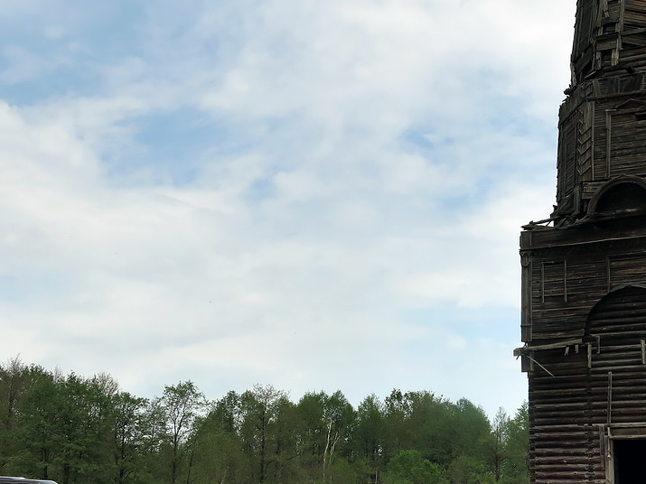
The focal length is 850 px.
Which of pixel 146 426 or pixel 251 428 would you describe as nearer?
pixel 146 426

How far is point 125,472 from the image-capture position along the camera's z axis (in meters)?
63.4

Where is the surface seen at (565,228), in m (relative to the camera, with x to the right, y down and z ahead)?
(8.89, -0.51, 30.66)

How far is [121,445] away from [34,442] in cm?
647

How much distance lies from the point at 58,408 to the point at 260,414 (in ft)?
67.6

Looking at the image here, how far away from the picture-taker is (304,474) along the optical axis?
72515 mm

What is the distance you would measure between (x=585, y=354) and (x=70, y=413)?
1675 inches

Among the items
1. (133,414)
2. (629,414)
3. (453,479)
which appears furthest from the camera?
(453,479)

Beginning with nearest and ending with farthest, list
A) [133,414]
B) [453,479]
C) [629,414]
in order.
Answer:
[629,414] → [133,414] → [453,479]

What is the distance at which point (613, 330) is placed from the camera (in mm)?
29045

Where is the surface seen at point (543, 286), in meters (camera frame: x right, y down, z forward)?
(8.15, 1.66, 30.91)

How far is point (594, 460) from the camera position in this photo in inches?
1120

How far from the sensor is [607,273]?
29471 mm

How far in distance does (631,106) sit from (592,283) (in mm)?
7222

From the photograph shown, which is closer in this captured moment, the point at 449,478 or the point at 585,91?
the point at 585,91

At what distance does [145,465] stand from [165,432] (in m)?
4.27

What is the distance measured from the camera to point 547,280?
30.9 metres

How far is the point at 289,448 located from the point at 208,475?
1218 cm

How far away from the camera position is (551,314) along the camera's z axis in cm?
3047

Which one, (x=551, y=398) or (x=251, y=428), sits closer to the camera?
(x=551, y=398)

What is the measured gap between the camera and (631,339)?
2858 centimetres

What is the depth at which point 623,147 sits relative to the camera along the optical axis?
3139cm

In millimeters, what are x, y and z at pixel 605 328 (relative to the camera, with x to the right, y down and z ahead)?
(9950, 3040, 29207)
